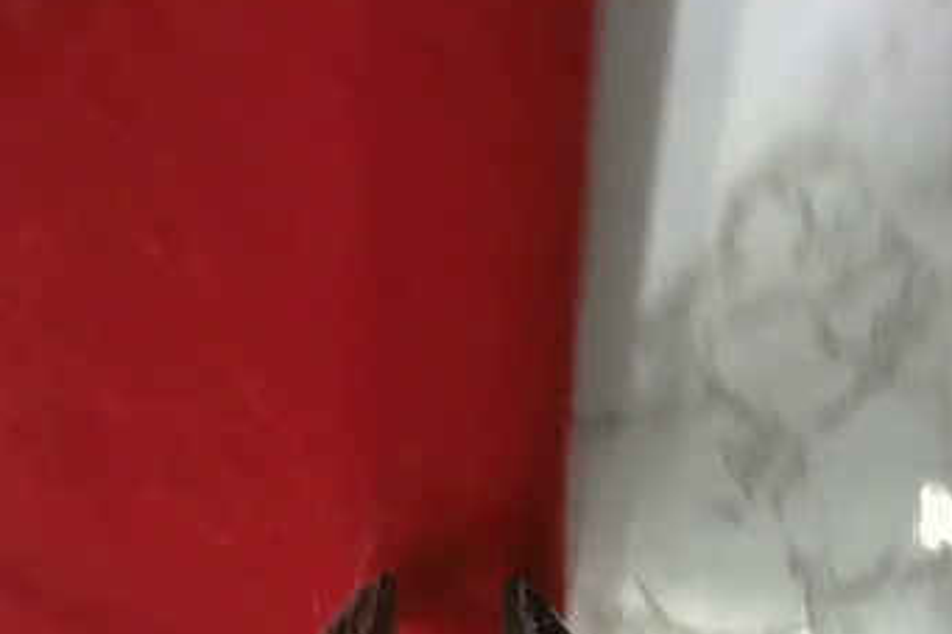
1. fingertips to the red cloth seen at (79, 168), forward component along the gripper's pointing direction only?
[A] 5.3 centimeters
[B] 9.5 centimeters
[A]
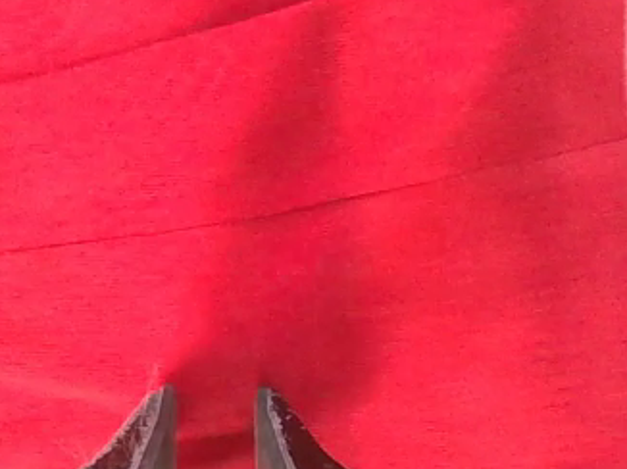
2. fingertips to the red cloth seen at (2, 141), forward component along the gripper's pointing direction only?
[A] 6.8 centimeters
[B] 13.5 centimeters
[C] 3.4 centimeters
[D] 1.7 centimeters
[C]
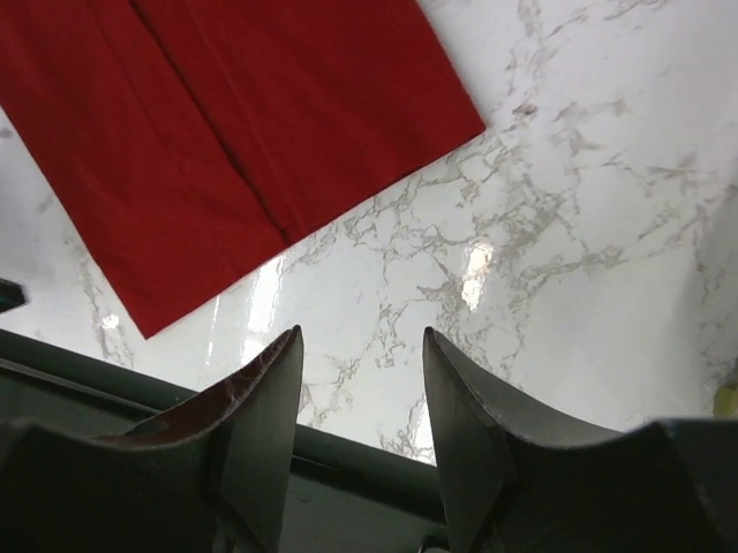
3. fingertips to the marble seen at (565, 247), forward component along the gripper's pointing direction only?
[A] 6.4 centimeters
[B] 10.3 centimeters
[B]
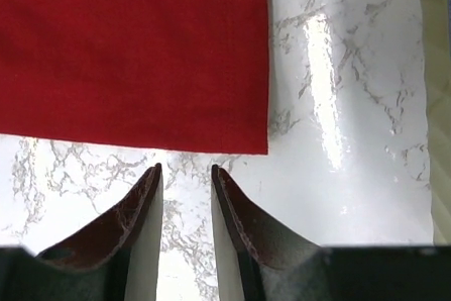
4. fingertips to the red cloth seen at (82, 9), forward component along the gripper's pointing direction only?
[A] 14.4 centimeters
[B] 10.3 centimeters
[B]
